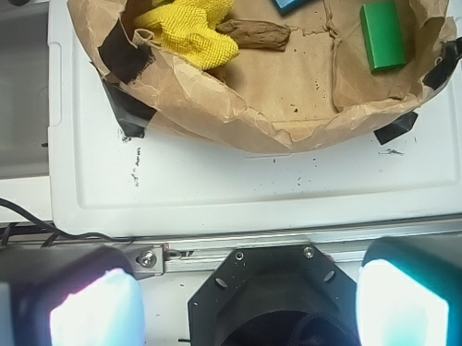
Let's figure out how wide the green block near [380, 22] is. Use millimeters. 32 millimeters
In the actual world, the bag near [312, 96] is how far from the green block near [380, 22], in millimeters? About 90 millimeters apart.
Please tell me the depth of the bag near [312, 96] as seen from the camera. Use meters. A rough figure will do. The depth is 0.29 meters.
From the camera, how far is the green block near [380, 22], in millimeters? Its depth is about 272 millimeters.
